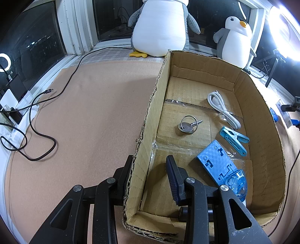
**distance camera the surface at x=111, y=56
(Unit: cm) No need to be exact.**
32 cm

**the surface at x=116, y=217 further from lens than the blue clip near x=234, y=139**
no

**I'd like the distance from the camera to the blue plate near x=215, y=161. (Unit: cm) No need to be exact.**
12 cm

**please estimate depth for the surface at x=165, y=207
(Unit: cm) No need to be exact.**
10 cm

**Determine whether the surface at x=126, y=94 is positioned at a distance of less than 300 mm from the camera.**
yes

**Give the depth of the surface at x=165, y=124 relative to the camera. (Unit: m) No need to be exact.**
0.16 m

